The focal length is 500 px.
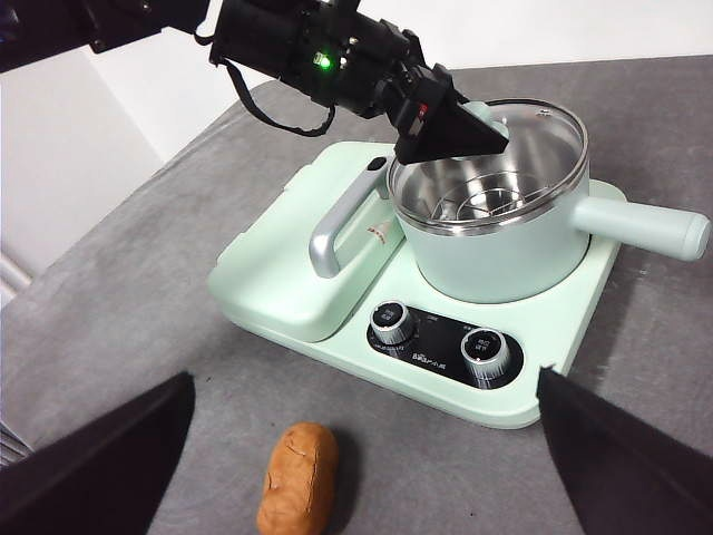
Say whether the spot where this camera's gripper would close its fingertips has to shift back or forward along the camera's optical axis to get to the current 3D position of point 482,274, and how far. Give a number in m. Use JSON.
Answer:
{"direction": "forward", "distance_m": 0.263}

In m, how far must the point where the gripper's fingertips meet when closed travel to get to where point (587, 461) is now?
0.050

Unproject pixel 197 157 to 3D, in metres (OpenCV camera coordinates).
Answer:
(-0.313, -0.202, 0.940)

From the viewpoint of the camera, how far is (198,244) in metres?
0.729

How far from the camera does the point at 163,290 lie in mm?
682

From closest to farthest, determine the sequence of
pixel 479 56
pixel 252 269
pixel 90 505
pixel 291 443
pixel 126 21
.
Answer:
pixel 90 505, pixel 126 21, pixel 291 443, pixel 252 269, pixel 479 56

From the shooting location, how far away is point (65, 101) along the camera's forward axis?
4.643ft

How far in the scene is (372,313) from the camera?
1.386 feet

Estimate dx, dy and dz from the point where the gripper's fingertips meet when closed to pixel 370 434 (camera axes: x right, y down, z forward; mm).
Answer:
(3, 114, 306)

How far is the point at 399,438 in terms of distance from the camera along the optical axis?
417mm

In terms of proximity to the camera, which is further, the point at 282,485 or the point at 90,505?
the point at 282,485

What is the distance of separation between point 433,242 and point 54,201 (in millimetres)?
1442

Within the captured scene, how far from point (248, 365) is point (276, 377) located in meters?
0.042

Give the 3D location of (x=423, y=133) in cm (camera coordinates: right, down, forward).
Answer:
(4.2, -9.5, 36.0)

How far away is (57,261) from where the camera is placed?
84.5 centimetres

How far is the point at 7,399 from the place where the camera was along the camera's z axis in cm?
63.6

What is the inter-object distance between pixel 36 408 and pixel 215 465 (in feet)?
0.965

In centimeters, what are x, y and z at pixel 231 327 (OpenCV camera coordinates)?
(-15.6, 7.1, 58.3)

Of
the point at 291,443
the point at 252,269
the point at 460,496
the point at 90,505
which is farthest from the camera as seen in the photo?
the point at 252,269

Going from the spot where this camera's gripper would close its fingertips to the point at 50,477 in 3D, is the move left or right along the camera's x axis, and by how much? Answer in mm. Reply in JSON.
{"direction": "left", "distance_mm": 49}

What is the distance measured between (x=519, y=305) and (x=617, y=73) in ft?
1.440

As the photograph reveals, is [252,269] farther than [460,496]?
Yes

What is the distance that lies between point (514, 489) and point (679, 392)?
5.49 inches

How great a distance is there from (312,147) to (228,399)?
17.72 inches

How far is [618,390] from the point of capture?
0.383 m

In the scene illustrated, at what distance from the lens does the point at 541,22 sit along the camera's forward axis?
70.6 centimetres
